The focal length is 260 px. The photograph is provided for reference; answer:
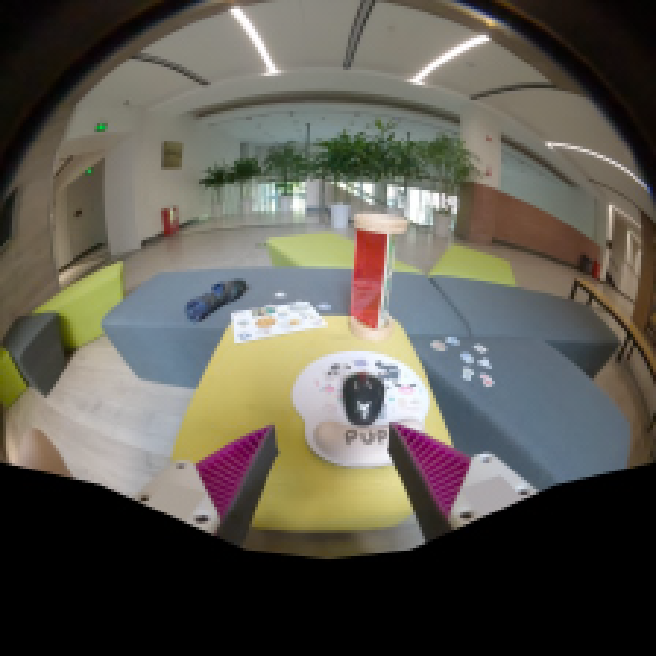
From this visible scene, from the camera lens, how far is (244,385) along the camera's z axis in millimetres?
420

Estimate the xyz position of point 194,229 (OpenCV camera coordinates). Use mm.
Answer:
(-2880, -2100, 4695)

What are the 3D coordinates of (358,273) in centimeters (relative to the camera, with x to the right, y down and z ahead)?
(6.2, -11.0, 51.6)

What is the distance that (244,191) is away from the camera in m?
5.600

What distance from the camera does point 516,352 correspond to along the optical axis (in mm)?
574

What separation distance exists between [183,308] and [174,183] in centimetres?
546.7

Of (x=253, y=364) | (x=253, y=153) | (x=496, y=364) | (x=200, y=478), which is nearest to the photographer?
(x=200, y=478)

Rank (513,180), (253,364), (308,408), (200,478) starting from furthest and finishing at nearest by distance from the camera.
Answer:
(513,180) > (253,364) > (308,408) > (200,478)

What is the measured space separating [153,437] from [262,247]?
109.40 inches

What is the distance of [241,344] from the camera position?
523mm

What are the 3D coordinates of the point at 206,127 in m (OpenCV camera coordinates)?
(-3.184, -5.218, 4.468)

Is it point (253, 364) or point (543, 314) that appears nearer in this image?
point (253, 364)

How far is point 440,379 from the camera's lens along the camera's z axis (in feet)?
1.708

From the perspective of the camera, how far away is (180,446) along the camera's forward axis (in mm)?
301

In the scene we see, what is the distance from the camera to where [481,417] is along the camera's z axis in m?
0.431

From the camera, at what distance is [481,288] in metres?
0.985

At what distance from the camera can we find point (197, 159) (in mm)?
4723

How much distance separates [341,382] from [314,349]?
10.6 centimetres

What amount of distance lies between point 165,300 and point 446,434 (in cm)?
96.4

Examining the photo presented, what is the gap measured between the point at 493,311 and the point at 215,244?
3604 mm

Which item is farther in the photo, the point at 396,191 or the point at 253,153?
the point at 253,153

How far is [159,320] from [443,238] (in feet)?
14.854
